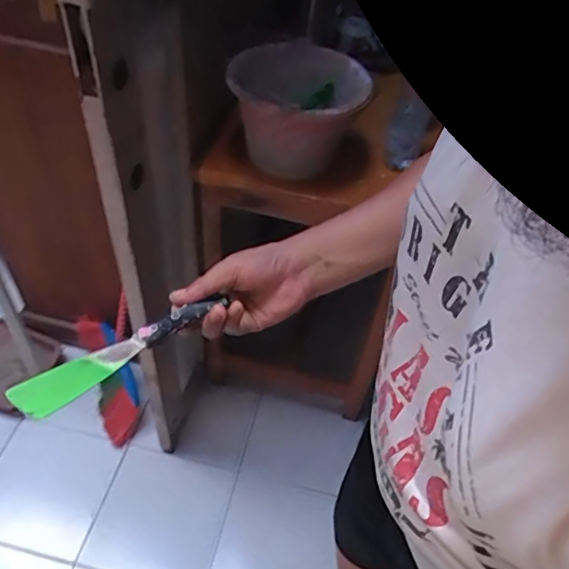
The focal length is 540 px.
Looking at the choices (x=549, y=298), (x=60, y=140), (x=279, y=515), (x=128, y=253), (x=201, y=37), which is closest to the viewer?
(x=549, y=298)

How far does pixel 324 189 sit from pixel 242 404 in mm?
717

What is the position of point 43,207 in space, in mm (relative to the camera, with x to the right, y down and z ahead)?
(-512, -164, 1153)

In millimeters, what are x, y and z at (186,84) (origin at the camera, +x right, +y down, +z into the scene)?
(-168, -342, 930)

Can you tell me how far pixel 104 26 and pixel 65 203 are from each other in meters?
0.622

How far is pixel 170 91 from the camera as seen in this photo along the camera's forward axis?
88.1 cm

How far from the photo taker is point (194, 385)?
144.2cm

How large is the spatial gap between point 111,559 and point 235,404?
1.533 feet

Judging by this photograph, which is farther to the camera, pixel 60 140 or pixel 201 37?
pixel 60 140

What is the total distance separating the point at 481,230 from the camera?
0.309m

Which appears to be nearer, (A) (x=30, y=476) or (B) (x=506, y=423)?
(B) (x=506, y=423)

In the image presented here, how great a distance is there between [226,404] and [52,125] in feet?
2.696

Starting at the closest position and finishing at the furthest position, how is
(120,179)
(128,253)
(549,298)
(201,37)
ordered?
(549,298) → (120,179) → (128,253) → (201,37)

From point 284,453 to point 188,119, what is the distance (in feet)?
2.921

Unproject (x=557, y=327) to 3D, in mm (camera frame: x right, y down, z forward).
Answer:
(116, 18, 230)

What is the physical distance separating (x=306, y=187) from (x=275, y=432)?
0.742 metres

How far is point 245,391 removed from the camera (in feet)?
4.946

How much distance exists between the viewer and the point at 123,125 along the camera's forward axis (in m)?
0.724

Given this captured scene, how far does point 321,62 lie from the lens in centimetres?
101.3

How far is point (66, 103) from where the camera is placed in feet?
3.491

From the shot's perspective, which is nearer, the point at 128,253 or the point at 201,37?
the point at 128,253

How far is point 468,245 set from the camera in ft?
1.067

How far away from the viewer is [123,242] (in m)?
0.842
